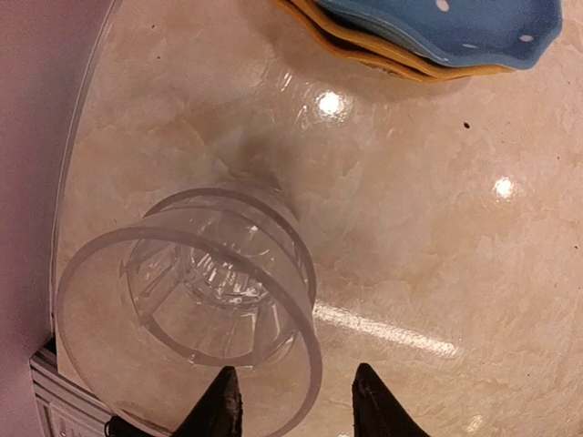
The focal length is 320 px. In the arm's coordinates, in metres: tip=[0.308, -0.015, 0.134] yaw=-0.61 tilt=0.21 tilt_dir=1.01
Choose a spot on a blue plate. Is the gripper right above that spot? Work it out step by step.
Blue plate: at (452, 32)
Going straight down, the gripper lands at: (296, 249)
Offset right in the picture ≈ 0.071 m
Offset up in the picture ≈ 0.122 m
Picture right, in the arm's axes = (cos(yaw), sin(yaw)) = (cos(-0.61), sin(-0.61)) = (0.820, -0.573)
Picture up, in the arm's axes = (-sin(yaw), cos(yaw)) = (0.573, 0.820)
Move = offset right * picture right + offset up * picture up = 0.071 * (0.820, -0.573) + 0.122 * (0.573, 0.820) = (0.128, 0.059) m
Target = tip + move = (0.308, -0.015) + (0.128, 0.059) = (0.436, 0.044) m
Distance to move = sqrt(0.128^2 + 0.059^2) = 0.141 m
Lined up (within 0.02 m)? 0.141 >= 0.02, so no
